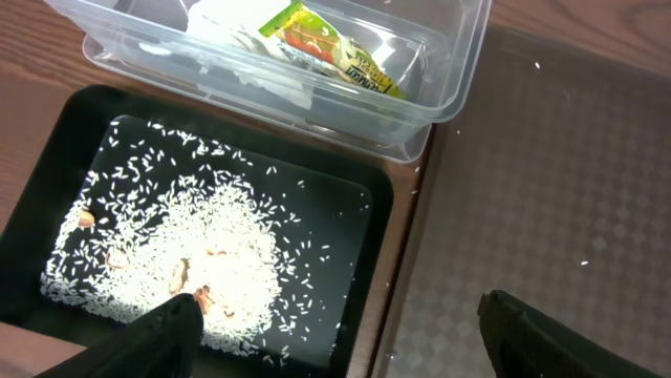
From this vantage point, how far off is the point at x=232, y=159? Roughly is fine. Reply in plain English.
The point at x=232, y=159 sits 31 centimeters from the camera.
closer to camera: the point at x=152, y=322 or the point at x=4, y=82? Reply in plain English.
Of the point at x=152, y=322 and the point at x=4, y=82, nearest the camera position is the point at x=152, y=322.
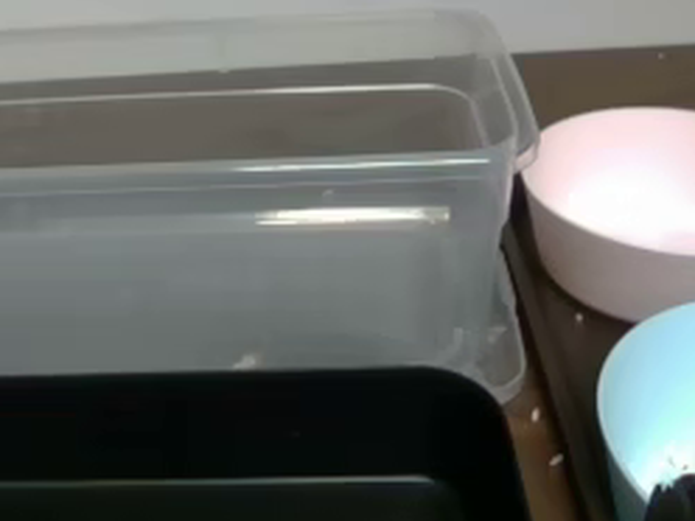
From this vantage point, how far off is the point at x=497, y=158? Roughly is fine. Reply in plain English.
The point at x=497, y=158 sits 28 centimeters from the camera.
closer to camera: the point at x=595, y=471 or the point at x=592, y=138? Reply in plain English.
Of the point at x=595, y=471 and the point at x=592, y=138, nearest the camera position is the point at x=595, y=471.
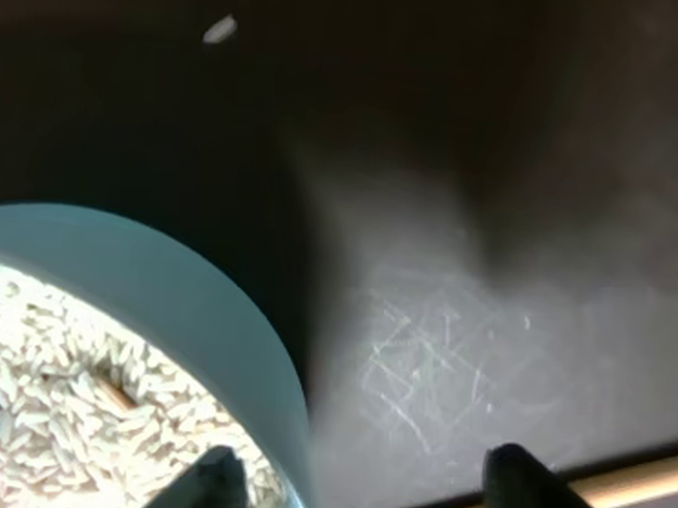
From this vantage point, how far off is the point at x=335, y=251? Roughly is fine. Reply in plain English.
The point at x=335, y=251 sits 12 centimeters from the camera.
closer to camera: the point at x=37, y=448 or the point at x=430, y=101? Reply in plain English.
Of the point at x=37, y=448 and the point at x=430, y=101, nearest the camera position is the point at x=430, y=101.
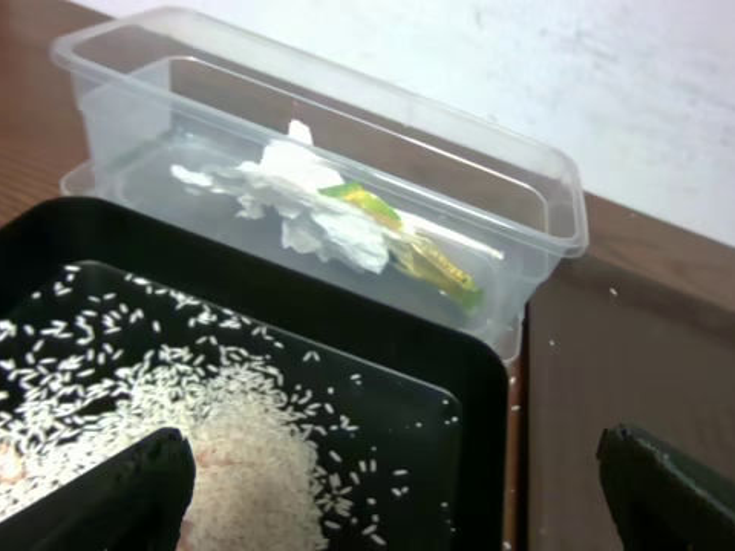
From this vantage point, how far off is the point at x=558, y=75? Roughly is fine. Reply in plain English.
The point at x=558, y=75 sits 51 centimeters from the camera.
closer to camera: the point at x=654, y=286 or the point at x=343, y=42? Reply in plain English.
Of the point at x=654, y=286 and the point at x=343, y=42, nearest the camera position is the point at x=654, y=286.
